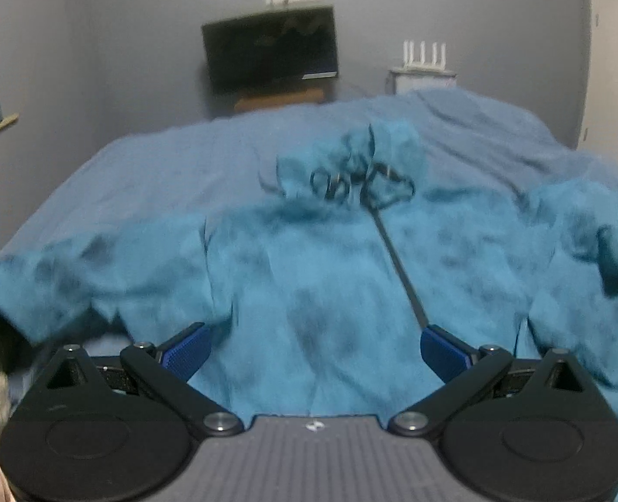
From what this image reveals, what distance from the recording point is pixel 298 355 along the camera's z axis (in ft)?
1.101

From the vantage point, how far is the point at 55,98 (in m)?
1.640

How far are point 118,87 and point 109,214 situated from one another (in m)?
2.009

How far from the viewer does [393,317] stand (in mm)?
388

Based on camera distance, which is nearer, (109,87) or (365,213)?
(365,213)

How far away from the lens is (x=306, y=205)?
543mm

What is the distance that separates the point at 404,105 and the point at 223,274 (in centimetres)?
97.0

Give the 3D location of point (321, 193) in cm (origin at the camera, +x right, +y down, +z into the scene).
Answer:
(2.2, -10.5, 59.0)

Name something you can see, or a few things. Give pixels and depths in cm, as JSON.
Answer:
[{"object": "zipper", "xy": [398, 264], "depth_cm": 45.8}, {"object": "hoodie", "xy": [307, 272], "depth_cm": 44.8}]

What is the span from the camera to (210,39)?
1.626 meters

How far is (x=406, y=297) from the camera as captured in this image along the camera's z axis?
0.409 m

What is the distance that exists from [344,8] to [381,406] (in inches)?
86.41

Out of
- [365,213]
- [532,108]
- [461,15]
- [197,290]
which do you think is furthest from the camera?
[532,108]

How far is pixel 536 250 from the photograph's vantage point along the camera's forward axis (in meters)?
0.436

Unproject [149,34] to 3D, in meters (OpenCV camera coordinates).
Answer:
(-1.121, -1.512, 1.716)

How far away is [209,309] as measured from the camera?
32.2 cm

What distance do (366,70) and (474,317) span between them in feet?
6.526

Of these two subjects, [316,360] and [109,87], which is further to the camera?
[109,87]
